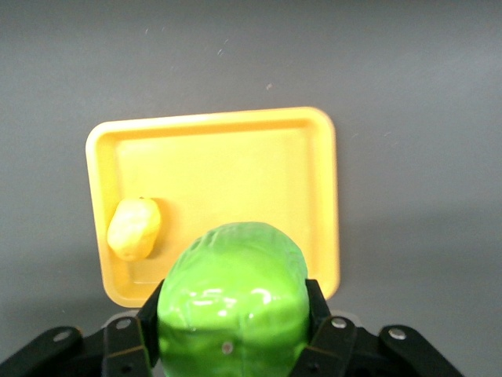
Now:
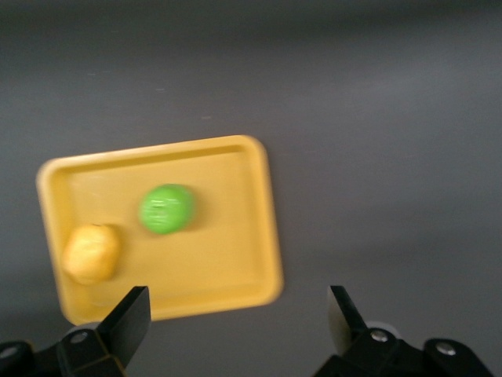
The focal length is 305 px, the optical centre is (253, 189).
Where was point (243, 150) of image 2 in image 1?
[309, 126]
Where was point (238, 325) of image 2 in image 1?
hidden
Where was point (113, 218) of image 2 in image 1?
[160, 192]
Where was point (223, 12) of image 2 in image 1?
out of view
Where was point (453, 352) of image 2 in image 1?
on the gripper
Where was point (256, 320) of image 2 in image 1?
hidden
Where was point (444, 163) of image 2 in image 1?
out of view
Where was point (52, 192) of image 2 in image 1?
[98, 159]
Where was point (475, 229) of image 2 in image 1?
out of view
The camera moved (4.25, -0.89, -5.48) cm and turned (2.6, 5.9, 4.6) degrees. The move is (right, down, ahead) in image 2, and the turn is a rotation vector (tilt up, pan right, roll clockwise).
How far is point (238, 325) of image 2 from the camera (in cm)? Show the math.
In image 1: hidden, so can't triangulate
Estimated depth ≈ 51.1 cm
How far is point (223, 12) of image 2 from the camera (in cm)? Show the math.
In image 1: out of view, so can't triangulate
Estimated depth ≈ 46.0 cm
